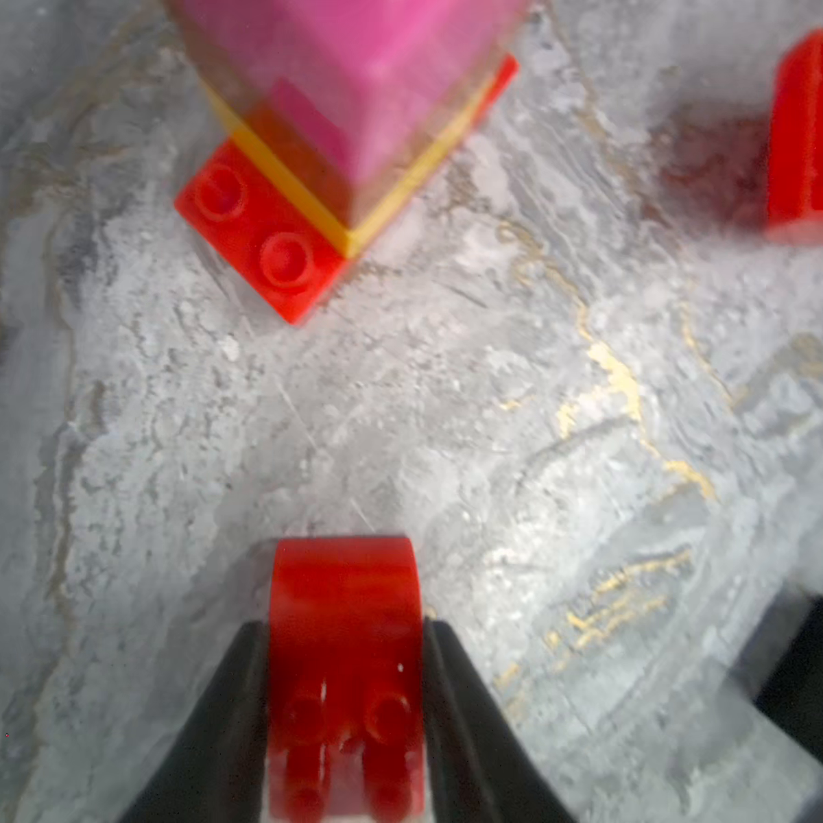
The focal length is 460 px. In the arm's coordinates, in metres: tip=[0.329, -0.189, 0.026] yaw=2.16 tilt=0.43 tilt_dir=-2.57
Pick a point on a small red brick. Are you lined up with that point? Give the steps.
Small red brick: pixel (348, 677)
Where the gripper would land: (349, 650)
Offset right in the image ~ -0.001 m
Offset up in the image ~ 0.001 m
Image right, in the arm's axes = (cos(yaw), sin(yaw)) = (cos(2.16), sin(2.16)) = (-0.556, 0.831)
Image up, in the arm's axes = (-sin(yaw), cos(yaw)) = (-0.831, -0.556)
Move = offset right * image right + offset up * image up = -0.001 * (-0.556, 0.831) + 0.001 * (-0.831, -0.556) = (0.000, -0.001) m
Target = tip + move = (0.329, -0.189) + (0.000, -0.001) = (0.329, -0.190) m
Distance to move = sqrt(0.000**2 + (-0.001)**2) = 0.001 m
Lined up (within 0.02 m)? 0.001 < 0.02, so yes
